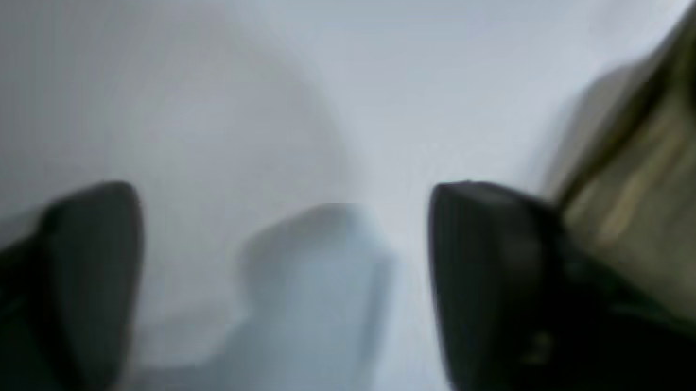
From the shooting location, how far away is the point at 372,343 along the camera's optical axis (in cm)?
13.1

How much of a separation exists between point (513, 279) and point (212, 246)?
7.6 centimetres

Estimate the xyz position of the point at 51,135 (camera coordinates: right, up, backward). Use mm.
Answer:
(-73, 15, -121)

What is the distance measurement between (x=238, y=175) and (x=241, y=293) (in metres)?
0.031

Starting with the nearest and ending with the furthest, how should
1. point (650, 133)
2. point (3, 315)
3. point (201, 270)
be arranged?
point (3, 315) → point (201, 270) → point (650, 133)

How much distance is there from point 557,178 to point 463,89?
0.129ft

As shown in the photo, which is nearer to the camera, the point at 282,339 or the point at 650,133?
the point at 282,339

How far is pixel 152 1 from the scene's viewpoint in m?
0.141

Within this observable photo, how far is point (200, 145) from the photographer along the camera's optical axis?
0.435 ft

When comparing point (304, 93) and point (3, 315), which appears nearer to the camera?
point (3, 315)

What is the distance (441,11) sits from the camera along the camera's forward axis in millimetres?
171

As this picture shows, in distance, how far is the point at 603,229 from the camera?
0.152 m

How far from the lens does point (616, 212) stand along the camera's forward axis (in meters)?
0.156

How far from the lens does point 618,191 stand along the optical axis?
6.34 inches

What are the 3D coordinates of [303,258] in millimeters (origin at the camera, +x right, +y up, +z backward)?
(-12, -16, -132)

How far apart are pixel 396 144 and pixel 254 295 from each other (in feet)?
0.195

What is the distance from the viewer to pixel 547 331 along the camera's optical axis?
0.078 m

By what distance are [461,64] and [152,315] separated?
0.384 ft

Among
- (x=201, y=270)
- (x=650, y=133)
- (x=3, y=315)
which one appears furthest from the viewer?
(x=650, y=133)

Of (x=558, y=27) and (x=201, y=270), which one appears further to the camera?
(x=558, y=27)

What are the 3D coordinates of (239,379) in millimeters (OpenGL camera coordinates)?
(-26, -44, -118)

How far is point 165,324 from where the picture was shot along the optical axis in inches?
4.58

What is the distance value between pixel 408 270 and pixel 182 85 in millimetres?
78
